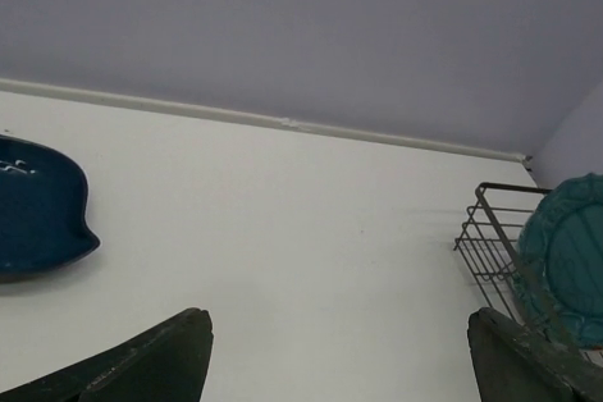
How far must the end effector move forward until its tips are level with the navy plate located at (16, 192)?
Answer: 25.5 centimeters
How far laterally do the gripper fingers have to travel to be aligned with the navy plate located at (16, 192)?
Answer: left 31.1 centimeters
